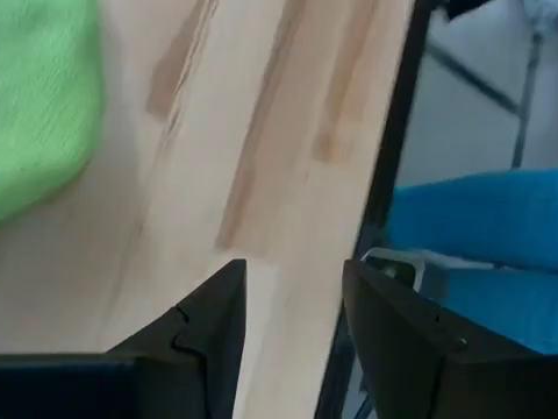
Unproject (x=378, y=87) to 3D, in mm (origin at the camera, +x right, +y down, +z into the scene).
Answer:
(69, -85, 266)

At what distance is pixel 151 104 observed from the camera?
193 mm

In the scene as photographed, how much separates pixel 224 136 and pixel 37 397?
18.8cm

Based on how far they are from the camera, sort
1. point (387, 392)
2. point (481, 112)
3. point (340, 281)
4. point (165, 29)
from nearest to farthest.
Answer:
point (387, 392)
point (165, 29)
point (340, 281)
point (481, 112)

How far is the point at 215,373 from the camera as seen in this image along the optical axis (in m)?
0.066

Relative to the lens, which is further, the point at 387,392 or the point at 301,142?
the point at 301,142

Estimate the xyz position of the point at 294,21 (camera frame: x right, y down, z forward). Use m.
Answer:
(0.009, -0.116, 0.233)

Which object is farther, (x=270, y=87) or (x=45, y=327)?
(x=270, y=87)

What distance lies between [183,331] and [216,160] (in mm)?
155

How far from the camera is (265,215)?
225 millimetres

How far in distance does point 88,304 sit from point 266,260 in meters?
0.098

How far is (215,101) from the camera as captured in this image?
8.24 inches

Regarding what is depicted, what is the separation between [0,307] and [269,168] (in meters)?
0.151

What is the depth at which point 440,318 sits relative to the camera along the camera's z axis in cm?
7.1

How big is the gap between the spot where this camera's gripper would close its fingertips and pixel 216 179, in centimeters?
11.5

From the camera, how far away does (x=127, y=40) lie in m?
0.187

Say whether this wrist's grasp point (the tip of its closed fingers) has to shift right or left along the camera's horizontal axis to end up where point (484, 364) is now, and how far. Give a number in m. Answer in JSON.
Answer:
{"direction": "right", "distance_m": 0.021}

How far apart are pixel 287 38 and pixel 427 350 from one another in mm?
212

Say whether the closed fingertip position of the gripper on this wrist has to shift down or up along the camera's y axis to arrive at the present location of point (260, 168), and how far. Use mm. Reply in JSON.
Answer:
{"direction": "up", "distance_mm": 44}

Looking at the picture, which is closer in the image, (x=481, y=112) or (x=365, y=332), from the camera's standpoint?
(x=365, y=332)

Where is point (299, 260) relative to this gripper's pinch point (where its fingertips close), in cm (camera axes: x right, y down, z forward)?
(0.6, 1.2, 12.7)

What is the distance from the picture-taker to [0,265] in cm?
16.2

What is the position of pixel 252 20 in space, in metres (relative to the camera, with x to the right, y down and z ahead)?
(-0.016, -0.110, 0.220)

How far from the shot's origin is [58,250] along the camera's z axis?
0.173 metres

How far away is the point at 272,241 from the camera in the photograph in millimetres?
227

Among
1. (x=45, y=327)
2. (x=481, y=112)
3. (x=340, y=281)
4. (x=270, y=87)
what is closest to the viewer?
(x=45, y=327)

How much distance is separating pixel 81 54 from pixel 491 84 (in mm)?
1942
